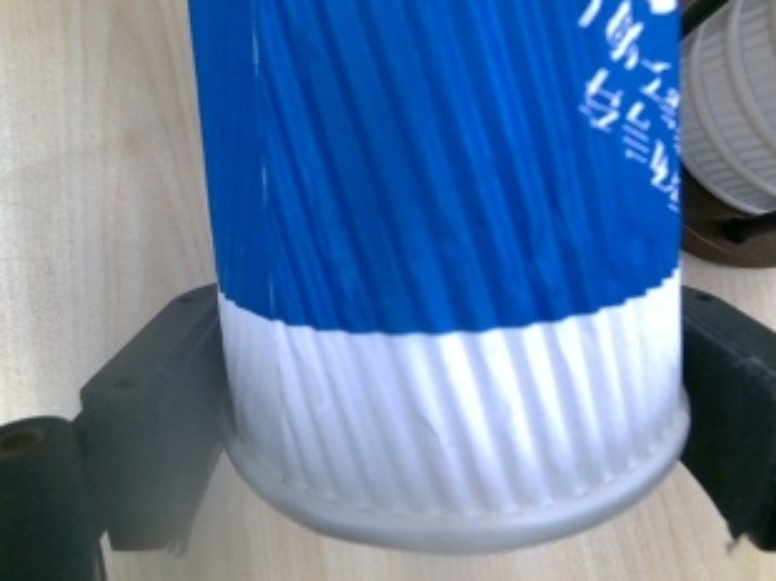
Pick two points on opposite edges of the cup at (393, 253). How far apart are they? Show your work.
True size ~ 5.5 cm
Opposite edges: (217, 258), (677, 247)
Apparent size = sqrt((677 - 217)**2 + (258 - 247)**2) = 460 px
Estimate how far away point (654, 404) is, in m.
0.068
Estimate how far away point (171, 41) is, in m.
0.170
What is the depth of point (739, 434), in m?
0.071
